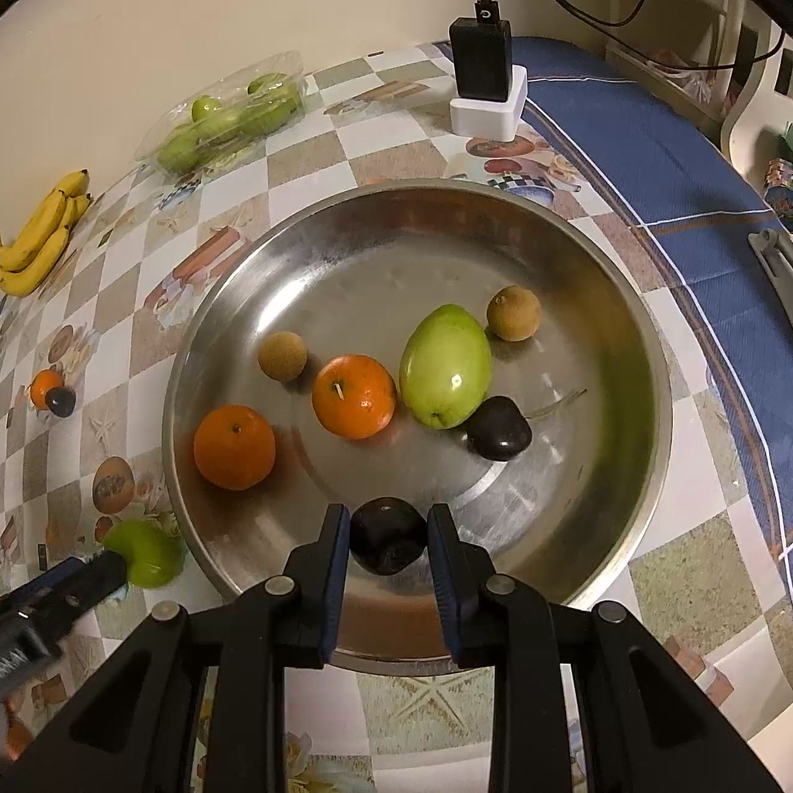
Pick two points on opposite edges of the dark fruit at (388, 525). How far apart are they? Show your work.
Physical span ≈ 2.7 cm
Endpoints: (388, 496), (388, 576)
Span in the image = 576 - 496 = 80 px
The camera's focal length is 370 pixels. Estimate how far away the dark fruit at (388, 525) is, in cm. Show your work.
Depth = focal length * physical span / span in the image = 370 * 2.7 / 80 = 12.5 cm
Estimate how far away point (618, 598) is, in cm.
12.8
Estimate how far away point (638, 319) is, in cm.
12.9
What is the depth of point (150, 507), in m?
0.195
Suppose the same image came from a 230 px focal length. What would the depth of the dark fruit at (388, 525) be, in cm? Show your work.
Depth = focal length * physical span / span in the image = 230 * 2.7 / 80 = 7.8 cm
